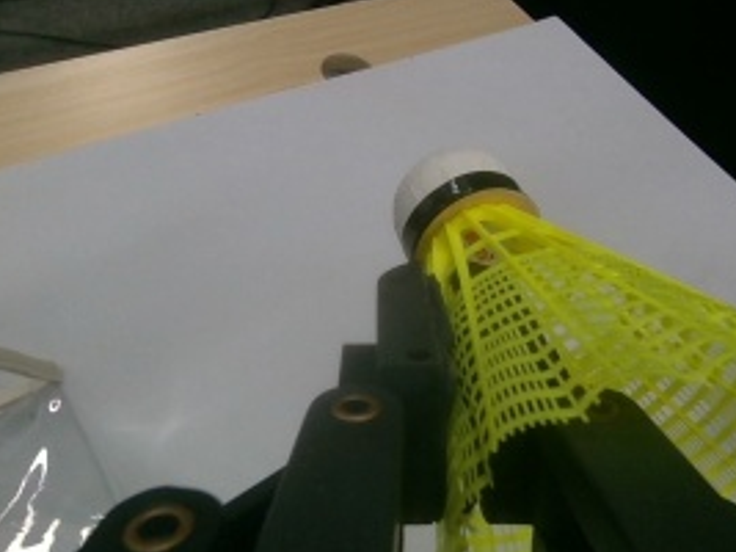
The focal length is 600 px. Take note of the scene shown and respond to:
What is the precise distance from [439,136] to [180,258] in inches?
8.87

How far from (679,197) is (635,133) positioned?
0.244 ft

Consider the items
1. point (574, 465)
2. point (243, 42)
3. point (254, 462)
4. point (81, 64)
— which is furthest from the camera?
point (243, 42)

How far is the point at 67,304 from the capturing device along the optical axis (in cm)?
33.1

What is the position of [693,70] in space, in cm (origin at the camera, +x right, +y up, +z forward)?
(51.1, 32.2, 91.9)

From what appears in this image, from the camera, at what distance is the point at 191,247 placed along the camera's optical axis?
14.49 inches

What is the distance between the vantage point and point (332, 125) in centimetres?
44.9

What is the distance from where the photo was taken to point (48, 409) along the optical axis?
11.76 inches

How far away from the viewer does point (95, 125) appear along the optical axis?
16.68 inches

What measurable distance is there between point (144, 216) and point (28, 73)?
16.4cm

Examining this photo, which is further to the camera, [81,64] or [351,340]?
[81,64]

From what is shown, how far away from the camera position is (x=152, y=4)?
1.490m

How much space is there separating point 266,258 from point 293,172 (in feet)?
0.243

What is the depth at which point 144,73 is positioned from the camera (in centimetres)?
46.0

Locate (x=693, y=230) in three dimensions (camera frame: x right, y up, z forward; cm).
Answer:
(27.0, 3.8, 48.6)

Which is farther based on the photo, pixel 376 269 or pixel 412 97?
pixel 412 97

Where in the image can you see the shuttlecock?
[571, 346]

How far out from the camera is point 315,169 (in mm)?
423
